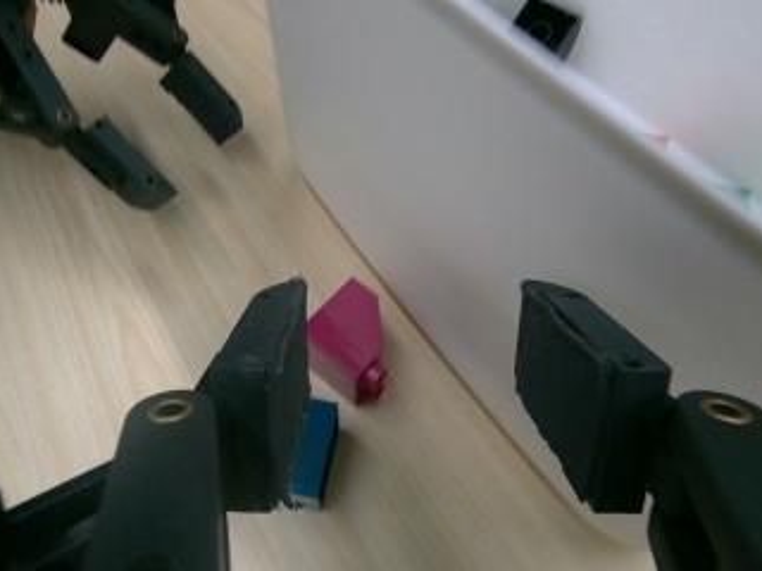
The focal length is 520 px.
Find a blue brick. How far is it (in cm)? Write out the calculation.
Pixel: (317, 455)
Endpoints: (303, 504), (326, 399)
Apparent size = √((326 - 303)² + (504 - 399)²) = 107 px
Real size ≈ 3.4 cm
Distance from the camera = focal length · real size / apparent size = 520 · 3.4 / 107 = 16.5 cm
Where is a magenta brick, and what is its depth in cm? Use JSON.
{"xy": [346, 336], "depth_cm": 19.0}
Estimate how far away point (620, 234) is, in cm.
9.4
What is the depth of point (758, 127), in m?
0.230
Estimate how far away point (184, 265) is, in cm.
24.1
